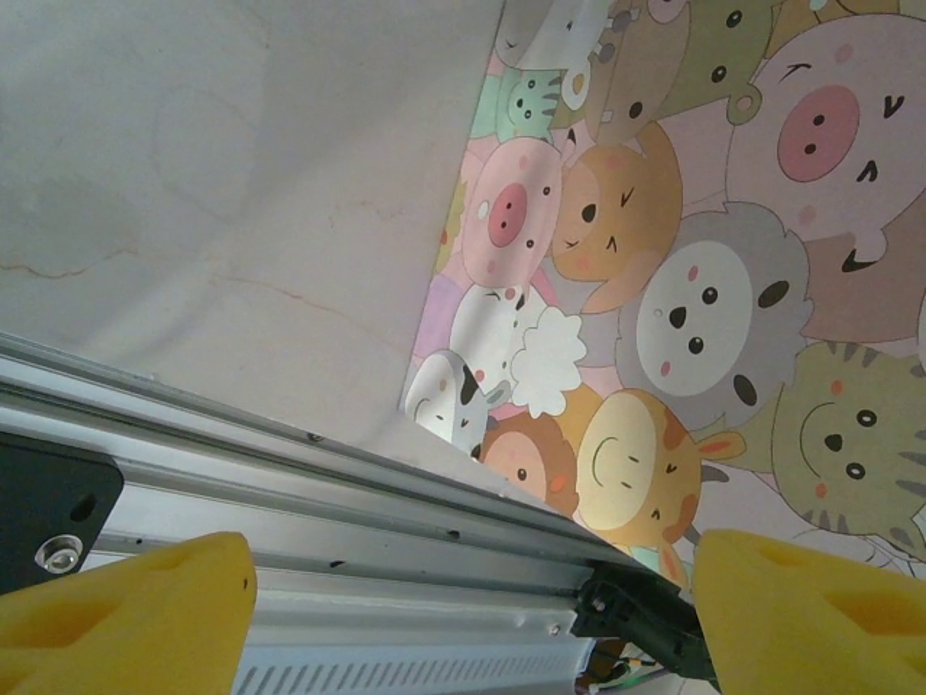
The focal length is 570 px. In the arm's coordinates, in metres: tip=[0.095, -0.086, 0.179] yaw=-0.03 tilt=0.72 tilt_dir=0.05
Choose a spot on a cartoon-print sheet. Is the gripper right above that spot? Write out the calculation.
Cartoon-print sheet: at (673, 329)
Spot straight below the gripper: (174, 311)
Offset right in the image ≈ 0.118 m
Offset up in the image ≈ 0.000 m
Image right, in the arm's axes = (cos(yaw), sin(yaw)) = (cos(-0.03), sin(-0.03)) = (1.000, -0.030)
Image up, in the arm's axes = (-sin(yaw), cos(yaw)) = (0.030, 1.000)
Move = offset right × image right + offset up × image up = 0.118 × (1.000, -0.030) + 0.000 × (0.030, 1.000) = (0.118, -0.004) m
New position = tip + move = (0.095, -0.086) + (0.118, -0.004) = (0.213, -0.090) m
Distance to move = √(0.118² + (-0.004)²) = 0.118 m
Lined up (within 0.02 m)? 0.118 ≥ 0.02, so no
